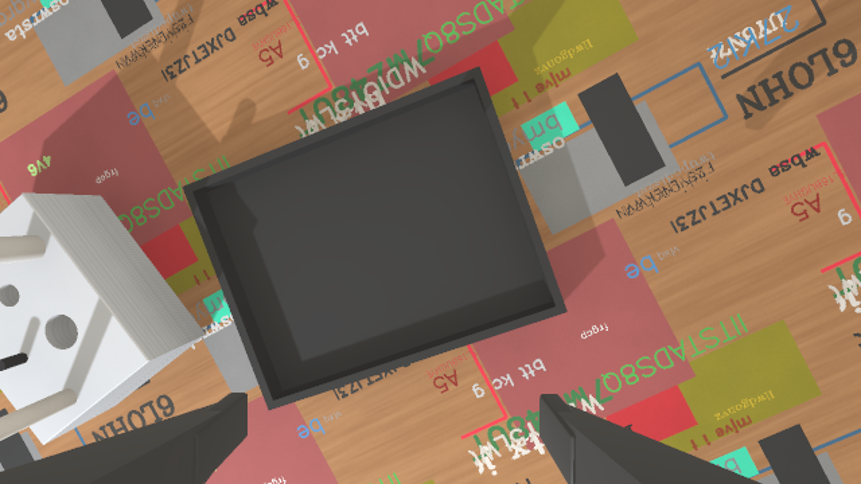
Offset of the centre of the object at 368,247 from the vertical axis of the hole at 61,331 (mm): 132
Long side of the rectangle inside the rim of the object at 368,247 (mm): 137
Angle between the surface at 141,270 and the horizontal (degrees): 90
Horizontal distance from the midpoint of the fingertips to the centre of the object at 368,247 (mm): 55
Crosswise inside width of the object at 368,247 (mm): 104
